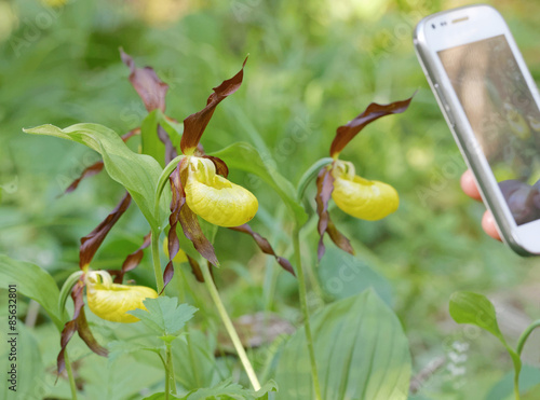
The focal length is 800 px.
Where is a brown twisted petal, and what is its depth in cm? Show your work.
Pixel: (365, 121)
Endpoints: (331, 145), (415, 93)
Size in the image = √((415 - 331)² + (145 - 93)²) = 99 px
True size ≈ 4.8 cm
Depth = focal length · true size / size in the image = 800 · 4.8 / 99 = 38.8 cm
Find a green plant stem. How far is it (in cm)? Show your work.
Pixel: (229, 326)
Endpoints: (201, 261), (258, 389)
Size in the image = √((258 - 201)² + (389 - 261)²) = 140 px
True size ≈ 6.8 cm
Depth = focal length · true size / size in the image = 800 · 6.8 / 140 = 38.9 cm
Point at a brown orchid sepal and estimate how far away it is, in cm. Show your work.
Pixel: (207, 111)
Endpoints: (181, 151), (246, 57)
Size in the image = √((246 - 181)² + (151 - 57)²) = 114 px
True size ≈ 4.8 cm
Depth = focal length · true size / size in the image = 800 · 4.8 / 114 = 33.7 cm
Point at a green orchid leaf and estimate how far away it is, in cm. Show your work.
Pixel: (118, 163)
Endpoints: (41, 125), (167, 205)
Size in the image = √((167 - 41)² + (205 - 125)²) = 149 px
True size ≈ 6.3 cm
Depth = focal length · true size / size in the image = 800 · 6.3 / 149 = 33.8 cm
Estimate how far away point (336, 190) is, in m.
0.399
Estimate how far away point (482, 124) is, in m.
0.436
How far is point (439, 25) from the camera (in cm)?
43.9
